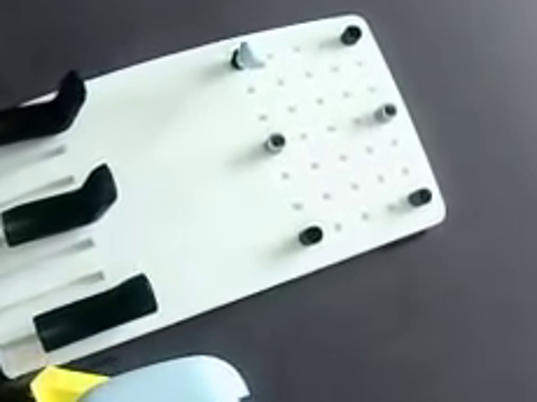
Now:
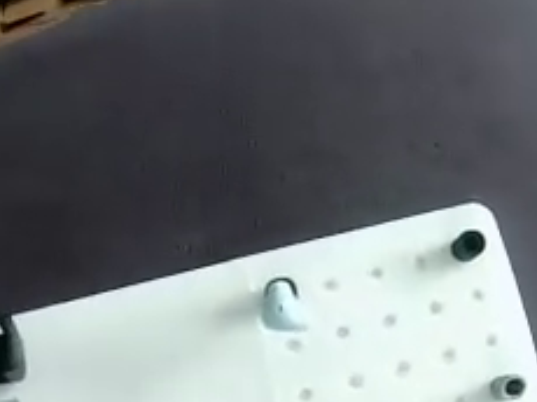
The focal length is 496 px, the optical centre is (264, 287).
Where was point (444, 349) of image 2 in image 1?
[343, 92]
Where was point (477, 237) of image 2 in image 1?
[356, 30]
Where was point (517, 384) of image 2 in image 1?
[391, 107]
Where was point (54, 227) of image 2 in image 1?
[76, 38]
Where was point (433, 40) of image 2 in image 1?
out of view
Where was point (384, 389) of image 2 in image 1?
[309, 113]
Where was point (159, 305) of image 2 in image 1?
[163, 72]
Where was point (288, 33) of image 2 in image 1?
out of view
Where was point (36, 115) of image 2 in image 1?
out of view
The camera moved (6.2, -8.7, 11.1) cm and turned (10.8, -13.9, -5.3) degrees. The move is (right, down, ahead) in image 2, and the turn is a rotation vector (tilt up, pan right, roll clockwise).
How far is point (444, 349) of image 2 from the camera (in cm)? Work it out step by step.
In image 1: (343, 92)
Lens distortion: too large to triangulate
Depth ≈ 18.9 cm
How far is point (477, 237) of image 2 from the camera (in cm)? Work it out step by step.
In image 1: (356, 30)
Lens distortion: too large to triangulate
Depth ≈ 18.7 cm
